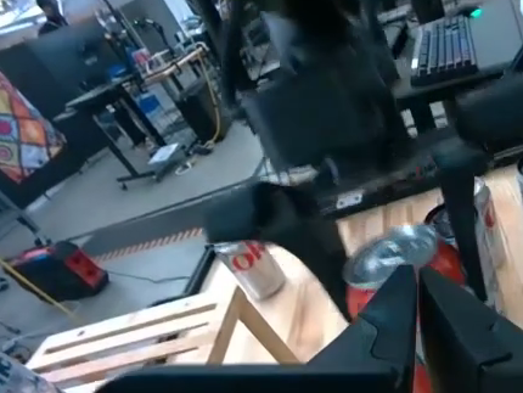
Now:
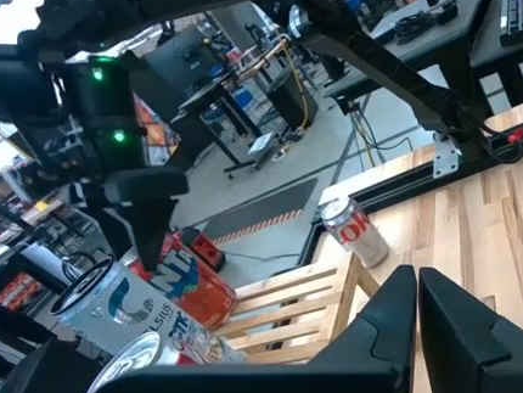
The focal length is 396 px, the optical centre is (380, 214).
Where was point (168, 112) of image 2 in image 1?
[51, 108]
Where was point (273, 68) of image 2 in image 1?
[185, 76]
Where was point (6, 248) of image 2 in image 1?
out of view
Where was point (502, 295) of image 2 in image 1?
hidden
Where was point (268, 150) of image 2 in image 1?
[172, 162]
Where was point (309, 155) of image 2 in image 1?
[218, 171]
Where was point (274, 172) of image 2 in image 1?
[176, 186]
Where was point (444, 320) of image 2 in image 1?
on the gripper
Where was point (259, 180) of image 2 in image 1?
[159, 194]
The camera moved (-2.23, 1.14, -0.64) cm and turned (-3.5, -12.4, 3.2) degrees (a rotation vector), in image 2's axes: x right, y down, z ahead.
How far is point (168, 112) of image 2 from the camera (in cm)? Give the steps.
Match in image 1: (51, 108)
Lens distortion: small
Corrected for the turn = (51, 108) rotated by (3.5, 12.4, -3.2) degrees = (167, 112)
Disparity in x = 167 - 168 = -1 px, too small to triangulate
Depth by eye ≈ 502.5 cm
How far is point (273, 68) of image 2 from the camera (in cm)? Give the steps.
Match in image 1: (185, 76)
Lens distortion: small
Corrected for the turn = (185, 76) rotated by (3.5, 12.4, -3.2) degrees = (272, 69)
Disparity in x = 272 - 273 = -1 px, too small to triangulate
Depth by eye ≈ 483.0 cm
